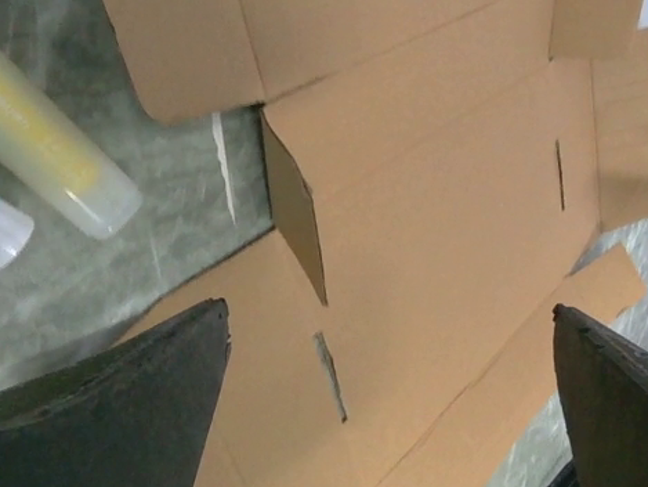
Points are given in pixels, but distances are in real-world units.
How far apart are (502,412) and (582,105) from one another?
249 millimetres

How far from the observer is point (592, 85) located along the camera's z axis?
45.7 cm

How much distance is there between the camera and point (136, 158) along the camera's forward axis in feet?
0.75

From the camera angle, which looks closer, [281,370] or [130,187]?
[130,187]

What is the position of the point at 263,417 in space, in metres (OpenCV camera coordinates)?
(-0.027, 0.081, 0.285)

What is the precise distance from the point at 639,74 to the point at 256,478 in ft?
1.34

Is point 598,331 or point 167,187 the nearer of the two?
point 598,331

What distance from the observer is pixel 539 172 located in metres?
0.42

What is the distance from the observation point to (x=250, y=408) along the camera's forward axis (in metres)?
0.28

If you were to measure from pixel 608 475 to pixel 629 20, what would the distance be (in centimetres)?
36.9

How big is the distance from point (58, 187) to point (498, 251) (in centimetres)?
28.8

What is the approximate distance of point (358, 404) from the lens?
33.1 centimetres

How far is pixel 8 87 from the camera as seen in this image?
0.18 meters

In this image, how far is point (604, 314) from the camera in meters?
0.48

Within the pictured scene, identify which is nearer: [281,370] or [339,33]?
[339,33]

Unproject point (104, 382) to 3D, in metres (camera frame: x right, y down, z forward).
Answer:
(-0.033, 0.021, 0.097)

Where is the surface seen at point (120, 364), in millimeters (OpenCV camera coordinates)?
(-33, 20, 106)

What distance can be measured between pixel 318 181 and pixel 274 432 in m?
0.12

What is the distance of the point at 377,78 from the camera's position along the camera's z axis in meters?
0.28

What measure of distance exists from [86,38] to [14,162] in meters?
0.05

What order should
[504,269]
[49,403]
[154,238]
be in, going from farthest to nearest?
[504,269]
[154,238]
[49,403]

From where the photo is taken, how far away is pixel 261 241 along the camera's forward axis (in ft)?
0.88

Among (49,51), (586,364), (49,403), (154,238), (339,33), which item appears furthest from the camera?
(339,33)
